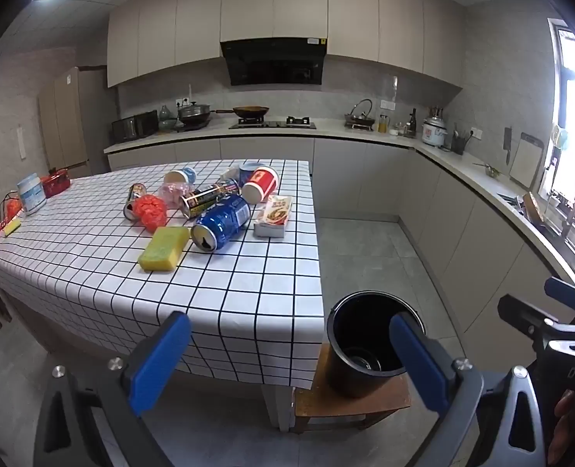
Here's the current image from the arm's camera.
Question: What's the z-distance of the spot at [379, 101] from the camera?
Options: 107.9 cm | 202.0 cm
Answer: 202.0 cm

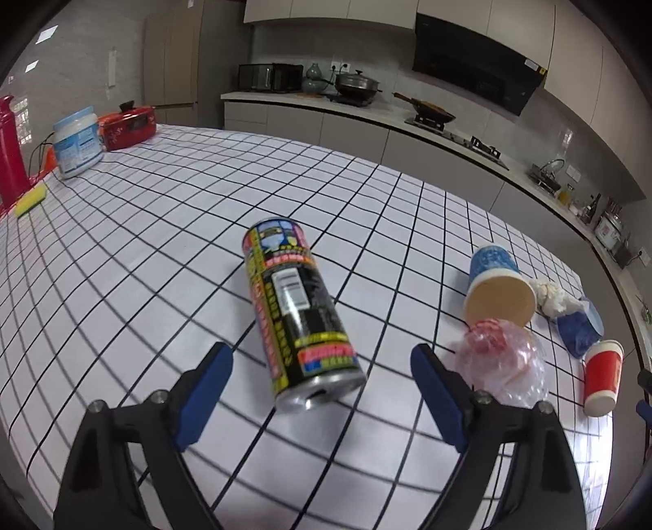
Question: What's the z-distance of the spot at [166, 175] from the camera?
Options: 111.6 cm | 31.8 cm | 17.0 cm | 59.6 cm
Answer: 31.8 cm

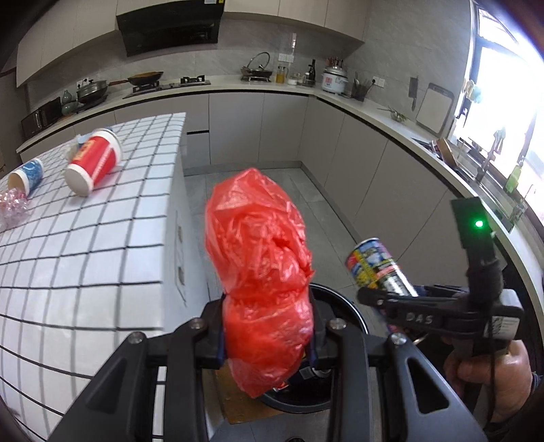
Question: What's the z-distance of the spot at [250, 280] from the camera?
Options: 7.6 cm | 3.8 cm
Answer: 7.6 cm

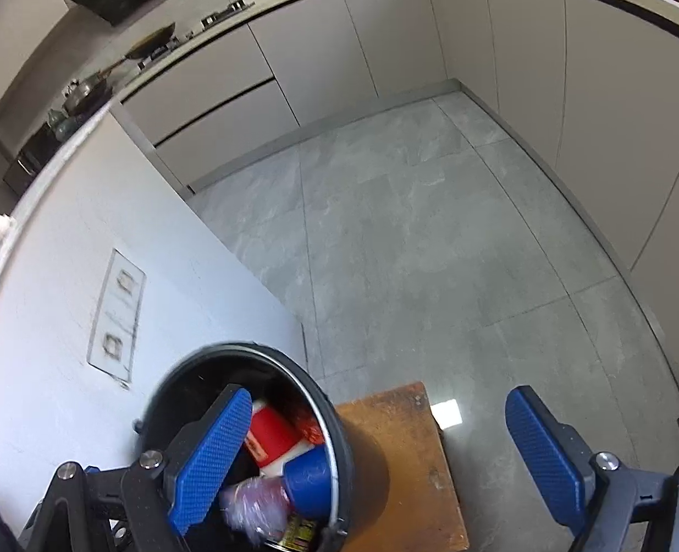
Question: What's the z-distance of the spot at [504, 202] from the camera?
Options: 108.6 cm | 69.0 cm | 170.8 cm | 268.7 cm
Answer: 108.6 cm

